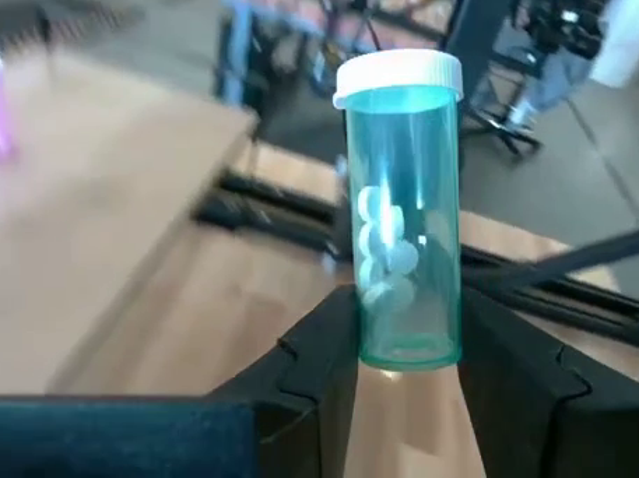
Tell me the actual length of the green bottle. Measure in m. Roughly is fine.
My estimate is 0.07 m.
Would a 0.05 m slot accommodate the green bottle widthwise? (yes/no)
Yes.
